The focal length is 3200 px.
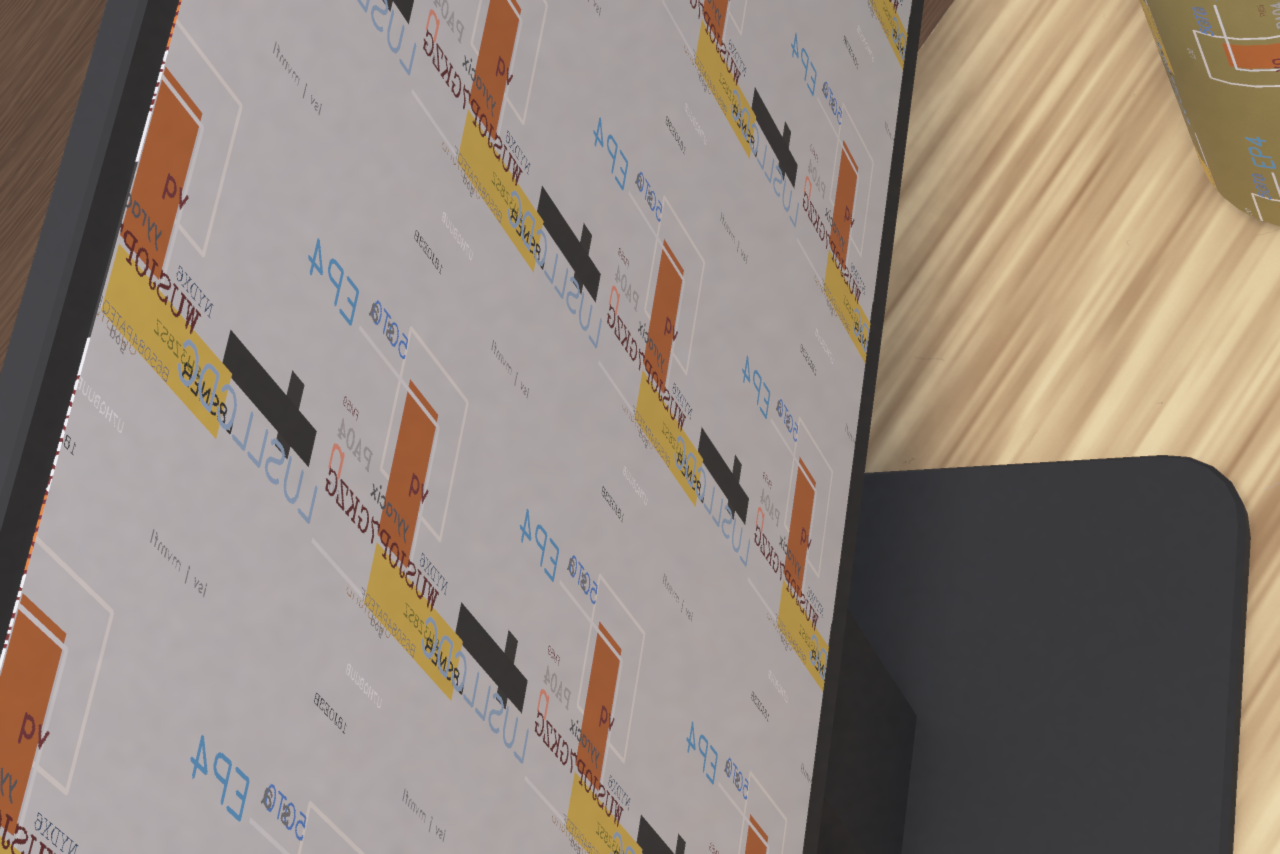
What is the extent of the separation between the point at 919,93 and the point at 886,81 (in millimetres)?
156

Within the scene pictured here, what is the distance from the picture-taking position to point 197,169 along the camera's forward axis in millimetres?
529

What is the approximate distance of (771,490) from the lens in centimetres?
77.7

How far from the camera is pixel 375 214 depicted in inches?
23.17

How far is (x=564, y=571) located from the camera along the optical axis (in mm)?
658

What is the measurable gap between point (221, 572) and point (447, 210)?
11.5 centimetres

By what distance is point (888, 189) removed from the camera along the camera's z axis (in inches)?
34.71

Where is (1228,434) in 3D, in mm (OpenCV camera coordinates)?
(171, 2, 930)

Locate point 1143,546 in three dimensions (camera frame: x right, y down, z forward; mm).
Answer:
(143, 34, 909)

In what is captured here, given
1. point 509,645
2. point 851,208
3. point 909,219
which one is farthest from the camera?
point 909,219

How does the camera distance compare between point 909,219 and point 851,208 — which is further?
point 909,219

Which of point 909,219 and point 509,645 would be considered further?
point 909,219

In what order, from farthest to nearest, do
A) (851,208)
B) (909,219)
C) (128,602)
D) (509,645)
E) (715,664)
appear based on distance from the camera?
(909,219)
(851,208)
(715,664)
(509,645)
(128,602)

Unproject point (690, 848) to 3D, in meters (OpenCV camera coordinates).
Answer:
(0.011, 0.094, 0.714)

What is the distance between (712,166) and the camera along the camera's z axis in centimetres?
75.4

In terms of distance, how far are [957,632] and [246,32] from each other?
1.380 ft

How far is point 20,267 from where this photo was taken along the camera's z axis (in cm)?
210.1

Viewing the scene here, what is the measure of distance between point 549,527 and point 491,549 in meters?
0.029

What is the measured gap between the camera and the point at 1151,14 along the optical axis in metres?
0.902

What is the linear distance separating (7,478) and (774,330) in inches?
13.34

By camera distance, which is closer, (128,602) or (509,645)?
(128,602)

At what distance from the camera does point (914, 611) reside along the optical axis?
925mm

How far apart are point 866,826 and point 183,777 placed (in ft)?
1.231
